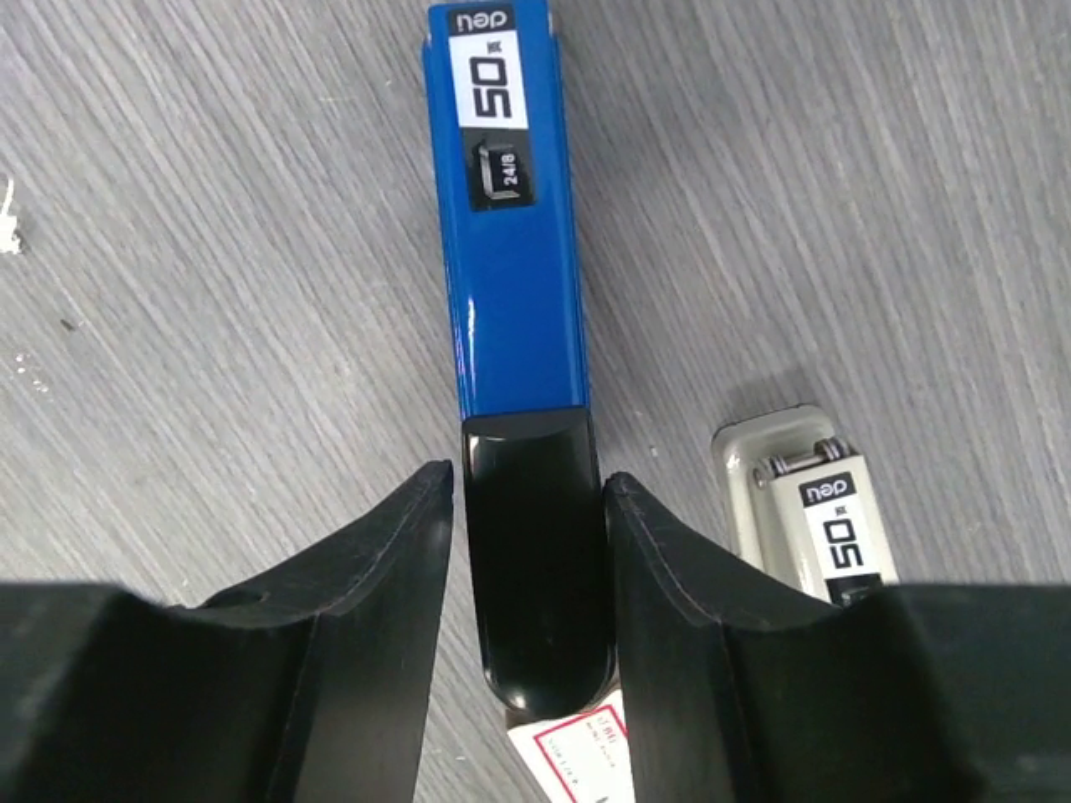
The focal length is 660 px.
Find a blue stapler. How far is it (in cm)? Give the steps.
Location: (511, 251)
Endpoints: (456, 364), (586, 352)
Span in the image = sqrt((586 - 456)^2 + (364 - 352)^2) = 131 px
Actual span: about 2.6 cm
Distance from the camera = focal length * actual span / span in the image = 660 * 2.6 / 131 = 13.1 cm
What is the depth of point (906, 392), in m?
0.18
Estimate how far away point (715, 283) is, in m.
0.17
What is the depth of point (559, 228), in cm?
12.7
